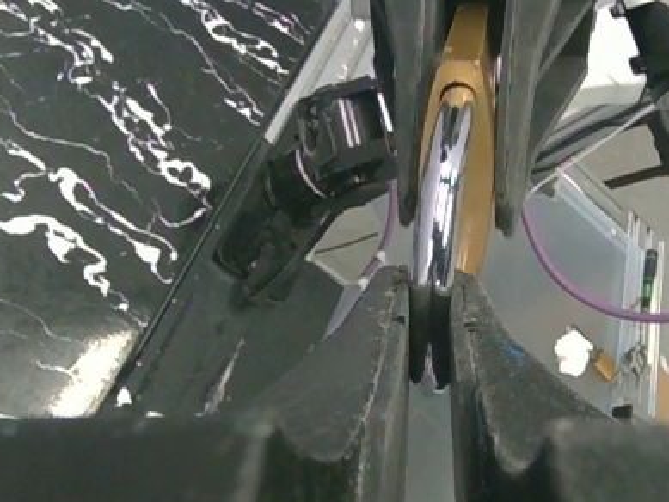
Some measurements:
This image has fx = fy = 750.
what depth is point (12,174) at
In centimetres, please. 54.0 cm
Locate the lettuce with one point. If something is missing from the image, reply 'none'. none
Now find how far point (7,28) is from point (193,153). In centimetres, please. 16.1 cm
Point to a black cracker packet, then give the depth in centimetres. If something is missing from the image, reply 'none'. none
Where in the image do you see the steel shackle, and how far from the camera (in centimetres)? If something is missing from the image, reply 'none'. (439,191), 15.1 cm
